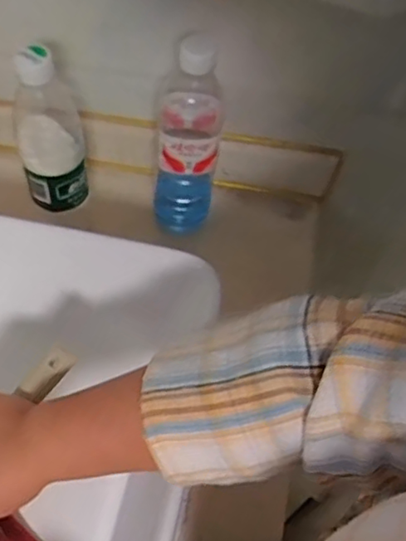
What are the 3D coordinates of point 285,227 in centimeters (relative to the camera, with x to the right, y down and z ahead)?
(9.6, -4.9, 73.6)

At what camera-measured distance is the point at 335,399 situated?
0.305m

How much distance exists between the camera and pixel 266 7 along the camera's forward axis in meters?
0.556

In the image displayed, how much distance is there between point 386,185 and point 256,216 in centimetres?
16.2

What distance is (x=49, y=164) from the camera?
0.584m

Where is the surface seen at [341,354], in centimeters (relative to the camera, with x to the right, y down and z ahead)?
(6.9, 4.3, 30.6)

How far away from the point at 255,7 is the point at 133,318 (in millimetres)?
296

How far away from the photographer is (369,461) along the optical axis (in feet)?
0.994

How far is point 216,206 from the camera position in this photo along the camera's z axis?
722mm

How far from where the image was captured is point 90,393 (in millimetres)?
382

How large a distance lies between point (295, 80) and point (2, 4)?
305mm

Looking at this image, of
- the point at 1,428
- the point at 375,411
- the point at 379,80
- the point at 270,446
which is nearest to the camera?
the point at 375,411

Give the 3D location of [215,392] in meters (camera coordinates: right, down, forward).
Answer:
(0.007, 0.068, 0.329)

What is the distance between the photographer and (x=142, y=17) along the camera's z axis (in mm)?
597

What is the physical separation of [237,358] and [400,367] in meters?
0.090

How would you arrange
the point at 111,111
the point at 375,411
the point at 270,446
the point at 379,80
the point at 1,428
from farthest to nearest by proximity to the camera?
the point at 111,111 → the point at 379,80 → the point at 1,428 → the point at 270,446 → the point at 375,411

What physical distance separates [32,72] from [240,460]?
14.51 inches

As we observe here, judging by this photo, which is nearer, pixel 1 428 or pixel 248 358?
pixel 248 358

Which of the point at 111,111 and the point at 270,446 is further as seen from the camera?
the point at 111,111

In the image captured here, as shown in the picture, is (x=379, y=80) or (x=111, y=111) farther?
(x=111, y=111)

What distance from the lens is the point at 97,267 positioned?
1.790 ft

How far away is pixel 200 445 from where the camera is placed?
33.3 cm

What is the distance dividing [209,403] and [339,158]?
0.447 metres
